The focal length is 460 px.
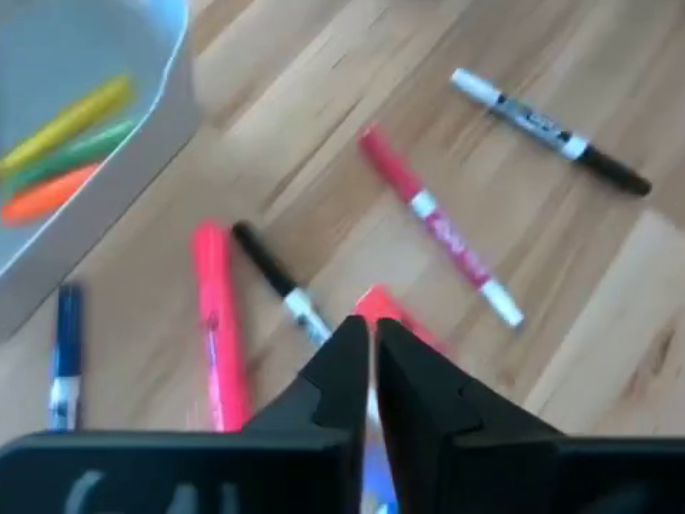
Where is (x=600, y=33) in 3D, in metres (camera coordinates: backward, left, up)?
(-0.302, -0.168, 0.146)

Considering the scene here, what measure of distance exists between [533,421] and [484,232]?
214mm

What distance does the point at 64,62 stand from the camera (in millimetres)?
248

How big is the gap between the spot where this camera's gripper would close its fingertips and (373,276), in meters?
0.144

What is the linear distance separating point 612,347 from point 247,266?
0.210 m

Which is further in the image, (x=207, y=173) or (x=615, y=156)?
(x=615, y=156)

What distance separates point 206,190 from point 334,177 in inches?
2.79

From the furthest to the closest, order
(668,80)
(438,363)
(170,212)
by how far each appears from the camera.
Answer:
(668,80)
(170,212)
(438,363)

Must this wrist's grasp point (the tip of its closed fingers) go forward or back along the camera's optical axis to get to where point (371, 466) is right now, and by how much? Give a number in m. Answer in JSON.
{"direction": "forward", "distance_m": 0.114}

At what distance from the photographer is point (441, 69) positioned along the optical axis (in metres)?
0.283

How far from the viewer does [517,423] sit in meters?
0.061

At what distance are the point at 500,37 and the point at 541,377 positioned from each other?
0.208 meters

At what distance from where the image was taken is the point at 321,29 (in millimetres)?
277

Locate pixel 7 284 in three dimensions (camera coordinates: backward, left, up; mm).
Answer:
(-186, 137, -11)

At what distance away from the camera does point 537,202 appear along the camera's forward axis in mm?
274

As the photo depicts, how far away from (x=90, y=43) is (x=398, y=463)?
0.271 metres

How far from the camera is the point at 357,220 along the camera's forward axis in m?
0.258

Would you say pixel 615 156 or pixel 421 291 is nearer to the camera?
pixel 421 291

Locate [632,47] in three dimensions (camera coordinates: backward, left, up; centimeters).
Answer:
(-30.4, -19.0, 13.7)

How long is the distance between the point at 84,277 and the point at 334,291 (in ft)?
0.423

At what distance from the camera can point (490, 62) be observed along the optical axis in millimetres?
288

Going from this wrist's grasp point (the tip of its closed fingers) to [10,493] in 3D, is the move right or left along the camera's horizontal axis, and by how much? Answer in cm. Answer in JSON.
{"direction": "left", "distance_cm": 3.4}

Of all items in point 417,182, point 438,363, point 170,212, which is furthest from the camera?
point 417,182

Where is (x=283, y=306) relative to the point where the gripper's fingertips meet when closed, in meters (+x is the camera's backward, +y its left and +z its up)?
(-0.134, 0.040, -0.006)

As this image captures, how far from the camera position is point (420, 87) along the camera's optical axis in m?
0.278

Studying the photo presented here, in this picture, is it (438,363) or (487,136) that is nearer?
(438,363)

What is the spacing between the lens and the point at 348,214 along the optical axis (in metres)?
0.258
